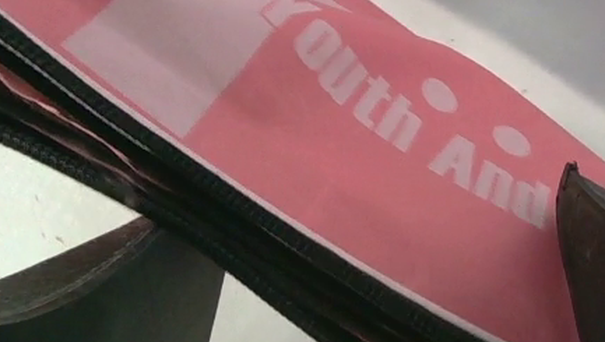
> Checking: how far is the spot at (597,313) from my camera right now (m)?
0.113 m.
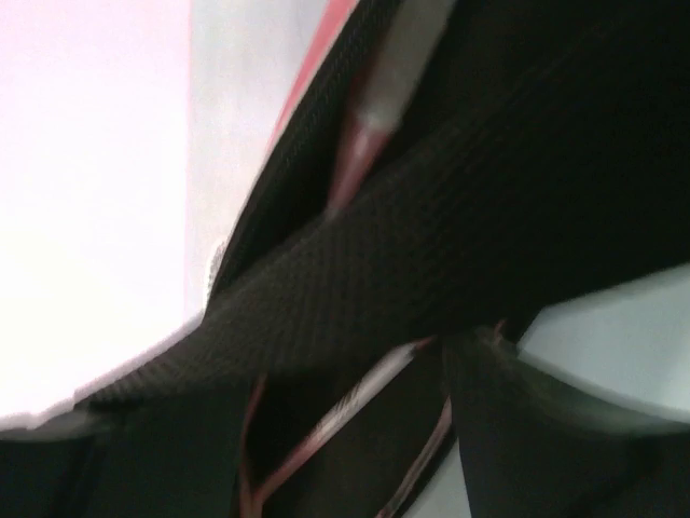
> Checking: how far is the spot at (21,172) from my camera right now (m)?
0.459 m.
